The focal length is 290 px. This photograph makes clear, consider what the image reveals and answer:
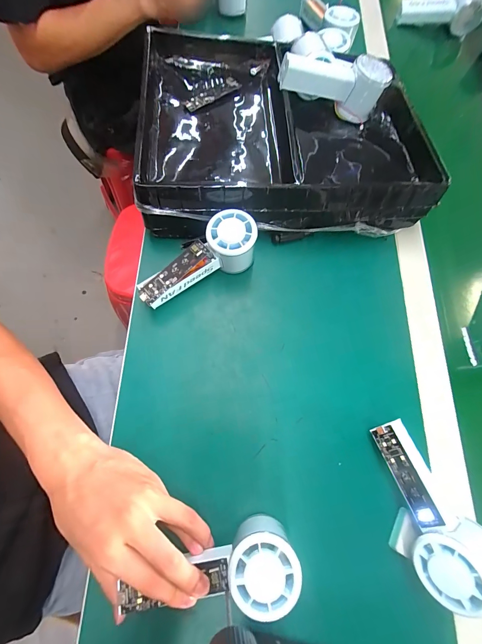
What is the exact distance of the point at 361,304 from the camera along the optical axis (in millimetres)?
374

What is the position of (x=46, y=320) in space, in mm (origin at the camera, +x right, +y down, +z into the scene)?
(-702, -7, 1051)

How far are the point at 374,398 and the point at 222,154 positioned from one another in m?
0.37

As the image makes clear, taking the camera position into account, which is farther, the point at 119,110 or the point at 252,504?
the point at 119,110

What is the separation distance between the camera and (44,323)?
1047mm

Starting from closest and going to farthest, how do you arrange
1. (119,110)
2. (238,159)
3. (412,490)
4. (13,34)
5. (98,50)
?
1. (412,490)
2. (238,159)
3. (13,34)
4. (98,50)
5. (119,110)

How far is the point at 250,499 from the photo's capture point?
0.33m

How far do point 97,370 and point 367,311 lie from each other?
0.45 meters

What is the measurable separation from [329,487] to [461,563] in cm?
12.1

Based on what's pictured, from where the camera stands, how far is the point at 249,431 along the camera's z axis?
346 millimetres

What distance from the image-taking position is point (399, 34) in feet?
1.95

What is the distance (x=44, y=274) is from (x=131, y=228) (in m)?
0.62

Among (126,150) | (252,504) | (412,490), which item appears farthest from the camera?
(126,150)

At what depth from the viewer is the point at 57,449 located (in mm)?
273

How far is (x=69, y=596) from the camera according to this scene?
1.337 ft

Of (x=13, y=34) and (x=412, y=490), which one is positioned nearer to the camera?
(x=412, y=490)

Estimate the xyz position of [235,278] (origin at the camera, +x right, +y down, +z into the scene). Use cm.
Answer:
(-0.7, -5.5, 37.6)

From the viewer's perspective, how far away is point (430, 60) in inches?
24.80

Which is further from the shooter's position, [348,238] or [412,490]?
[348,238]

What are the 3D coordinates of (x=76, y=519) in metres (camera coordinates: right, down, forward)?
(-0.132, 0.158, 0.235)

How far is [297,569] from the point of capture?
0.769 ft

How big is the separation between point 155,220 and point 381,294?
0.984ft

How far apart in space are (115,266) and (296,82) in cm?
51.4
